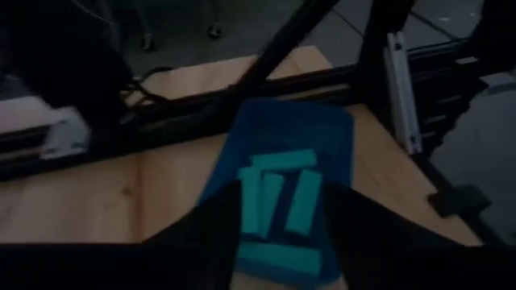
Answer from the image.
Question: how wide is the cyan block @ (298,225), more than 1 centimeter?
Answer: yes

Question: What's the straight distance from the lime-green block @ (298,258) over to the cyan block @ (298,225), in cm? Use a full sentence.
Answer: The 3D distance between the lime-green block @ (298,258) and the cyan block @ (298,225) comes to 2.8 centimeters.

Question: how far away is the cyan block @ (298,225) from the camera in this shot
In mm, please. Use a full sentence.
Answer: The distance between the lens and the cyan block @ (298,225) is 241 millimeters.

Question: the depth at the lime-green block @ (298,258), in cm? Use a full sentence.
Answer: Relative to the camera, the lime-green block @ (298,258) sits at a depth of 23.0 centimeters.

